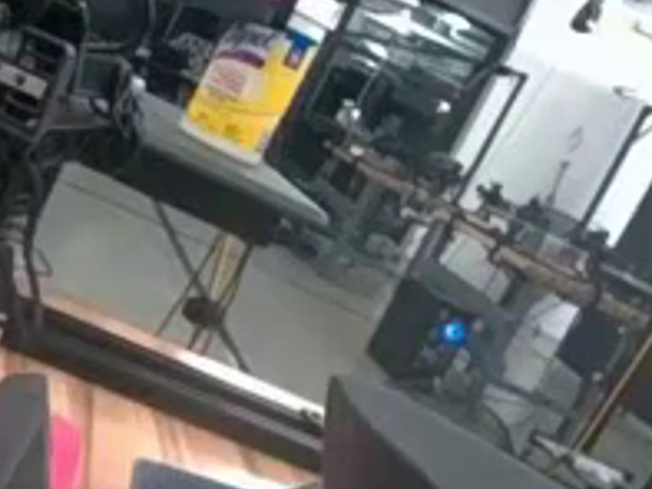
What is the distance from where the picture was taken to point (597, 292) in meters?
4.404

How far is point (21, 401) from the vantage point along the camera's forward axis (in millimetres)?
94

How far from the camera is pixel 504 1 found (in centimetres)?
507.3

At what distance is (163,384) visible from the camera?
788 millimetres

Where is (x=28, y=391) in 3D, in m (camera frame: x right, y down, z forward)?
(-0.028, 0.014, 0.097)

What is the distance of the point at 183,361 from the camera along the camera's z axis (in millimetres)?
854

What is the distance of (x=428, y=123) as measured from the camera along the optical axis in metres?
5.030

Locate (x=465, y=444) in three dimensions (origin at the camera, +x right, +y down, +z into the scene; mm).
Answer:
(11, 16, 92)

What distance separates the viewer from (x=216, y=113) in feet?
4.009

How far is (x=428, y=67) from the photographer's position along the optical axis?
16.545 feet

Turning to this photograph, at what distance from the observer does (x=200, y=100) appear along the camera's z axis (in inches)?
48.74
